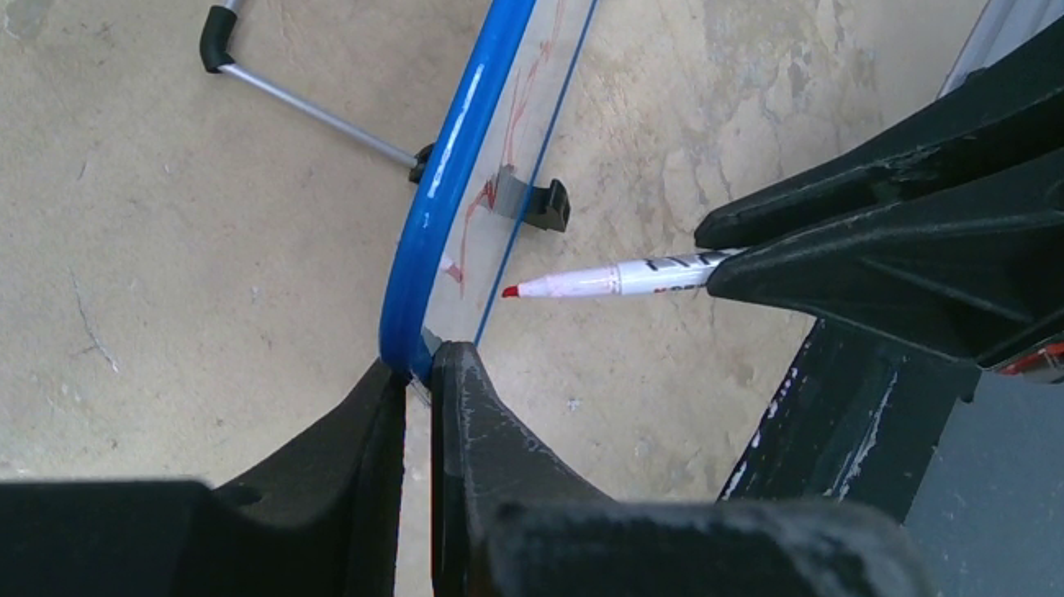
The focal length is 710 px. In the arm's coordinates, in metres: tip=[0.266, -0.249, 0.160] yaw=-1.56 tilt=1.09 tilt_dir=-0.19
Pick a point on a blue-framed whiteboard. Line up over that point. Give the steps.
Blue-framed whiteboard: pixel (446, 247)
Going straight down, the gripper lands at: (310, 369)
Error right in the picture ≈ -0.017 m (as if seen from straight overhead; perspective puts the point's pixel right of the landing spot)
Error up in the picture ≈ 0.011 m
Picture right, in the arm's axes = (cos(yaw), sin(yaw)) = (cos(-1.56), sin(-1.56)) = (0.011, -1.000)
Picture up, in the arm's axes = (-sin(yaw), cos(yaw)) = (1.000, 0.011)
Move = error right * picture right + error up * picture up = -0.017 * (0.011, -1.000) + 0.011 * (1.000, 0.011) = (0.011, 0.017) m
New position = tip + move = (0.266, -0.249) + (0.011, 0.017) = (0.277, -0.232) m
Length of the move = sqrt(0.011^2 + 0.017^2) = 0.02025 m
Already lined up (within 0.02 m)? 0.02025 >= 0.02, so no
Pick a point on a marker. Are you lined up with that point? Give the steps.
Marker: pixel (663, 273)
Going straight down, the gripper lands at: (310, 369)
Error right in the picture ≈ 0.074 m
Error up in the picture ≈ 0.024 m
Picture right, in the arm's axes = (cos(yaw), sin(yaw)) = (cos(-1.56), sin(-1.56)) = (0.011, -1.000)
Picture up, in the arm's axes = (-sin(yaw), cos(yaw)) = (1.000, 0.011)
Move = error right * picture right + error up * picture up = 0.074 * (0.011, -1.000) + 0.024 * (1.000, 0.011) = (0.025, -0.074) m
New position = tip + move = (0.266, -0.249) + (0.025, -0.074) = (0.291, -0.323) m
Length of the move = sqrt(0.025^2 + (-0.074)^2) = 0.078 m
Lined up (within 0.02 m)? 0.078 >= 0.02, so no
